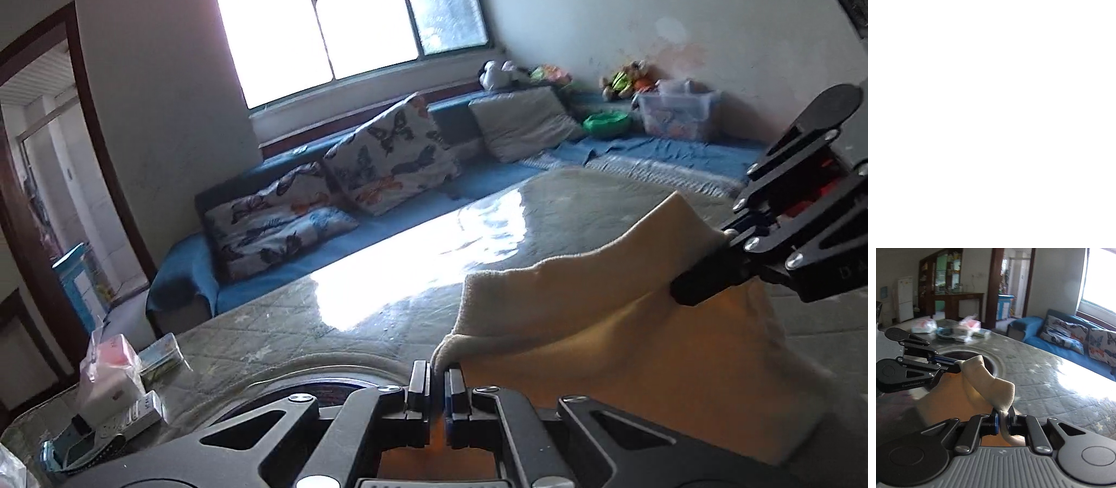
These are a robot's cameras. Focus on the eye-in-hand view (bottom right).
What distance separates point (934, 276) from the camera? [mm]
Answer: roughly 3353 millimetres
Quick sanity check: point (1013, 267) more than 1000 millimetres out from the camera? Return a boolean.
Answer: true
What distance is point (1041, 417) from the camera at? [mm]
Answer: roughly 281 millimetres
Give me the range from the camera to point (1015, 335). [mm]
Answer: roughly 1450 millimetres
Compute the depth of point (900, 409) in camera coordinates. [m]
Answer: roughly 0.257 metres
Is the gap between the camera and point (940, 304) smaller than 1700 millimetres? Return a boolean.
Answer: false
